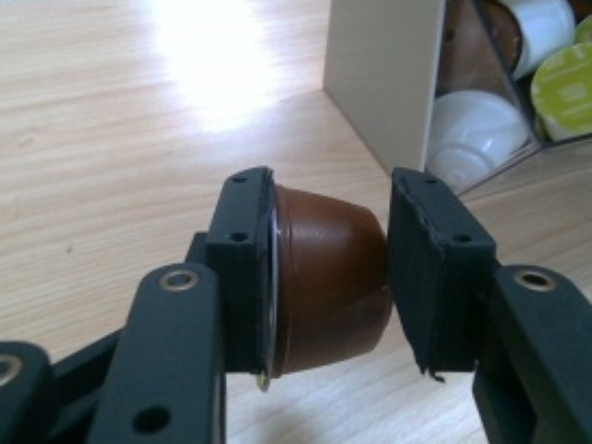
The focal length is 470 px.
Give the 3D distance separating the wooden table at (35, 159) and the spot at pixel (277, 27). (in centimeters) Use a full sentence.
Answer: The Euclidean distance from the wooden table at (35, 159) to the spot at pixel (277, 27) measures 21.3 centimeters.
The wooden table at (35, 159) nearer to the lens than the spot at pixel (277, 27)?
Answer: Yes
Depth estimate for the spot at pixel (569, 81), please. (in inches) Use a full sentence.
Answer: In camera coordinates, the spot at pixel (569, 81) has a depth of 8.6 inches.
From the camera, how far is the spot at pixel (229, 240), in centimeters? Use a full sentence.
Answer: From where the picture was taken, the spot at pixel (229, 240) is about 8.1 centimeters away.
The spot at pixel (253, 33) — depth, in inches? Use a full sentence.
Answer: The distance between the lens and the spot at pixel (253, 33) is 14.5 inches.
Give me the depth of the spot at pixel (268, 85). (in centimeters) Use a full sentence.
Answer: From the viewpoint of this photo, the spot at pixel (268, 85) is 32.2 centimeters away.
